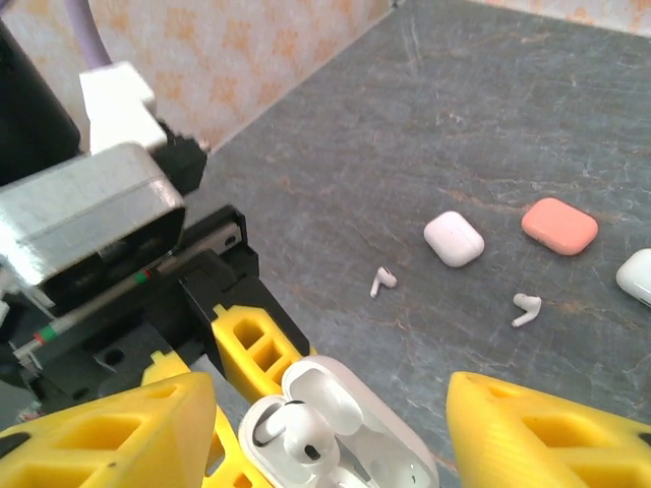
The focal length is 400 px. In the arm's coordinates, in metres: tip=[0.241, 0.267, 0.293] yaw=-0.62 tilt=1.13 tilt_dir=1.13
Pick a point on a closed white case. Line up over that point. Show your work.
Closed white case: pixel (454, 238)
Going straight down, the gripper lands at: (371, 422)
Gap right in the picture ≈ 0.037 m
Gap up in the picture ≈ 0.211 m
Picture right, in the arm's axes = (cos(yaw), sin(yaw)) = (cos(-0.62), sin(-0.62)) = (0.814, -0.581)
Picture up, in the arm's axes = (-sin(yaw), cos(yaw)) = (0.581, 0.814)
Move = gap right × picture right + gap up × picture up = 0.037 × (0.814, -0.581) + 0.211 × (0.581, 0.814) = (0.153, 0.150) m
Goal = tip + move = (0.241, 0.267) + (0.153, 0.150) = (0.394, 0.417) m
Distance to move = √(0.153² + 0.150²) = 0.214 m
Lined up before the move (within 0.02 m)? 0.214 ≥ 0.02, so no
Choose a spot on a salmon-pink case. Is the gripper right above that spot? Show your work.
Salmon-pink case: pixel (558, 225)
Going straight down, the gripper lands at: (371, 422)
Gap right in the picture ≈ 0.131 m
Gap up in the picture ≈ 0.203 m
Picture right, in the arm's axes = (cos(yaw), sin(yaw)) = (cos(-0.62), sin(-0.62)) = (0.814, -0.581)
Picture up, in the arm's axes = (-sin(yaw), cos(yaw)) = (0.581, 0.814)
Move = gap right × picture right + gap up × picture up = 0.131 × (0.814, -0.581) + 0.203 × (0.581, 0.814) = (0.225, 0.089) m
Goal = tip + move = (0.241, 0.267) + (0.225, 0.089) = (0.466, 0.356) m
Distance to move = √(0.225² + 0.089²) = 0.242 m
Lined up (within 0.02 m)? 0.242 ≥ 0.02, so no
